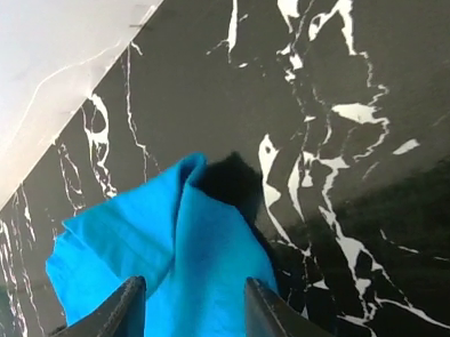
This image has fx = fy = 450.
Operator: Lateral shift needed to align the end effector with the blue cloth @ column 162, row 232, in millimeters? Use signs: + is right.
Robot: -12
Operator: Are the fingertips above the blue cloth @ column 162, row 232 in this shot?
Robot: no
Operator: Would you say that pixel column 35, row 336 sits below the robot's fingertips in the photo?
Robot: yes
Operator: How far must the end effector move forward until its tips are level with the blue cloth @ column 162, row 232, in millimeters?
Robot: 28
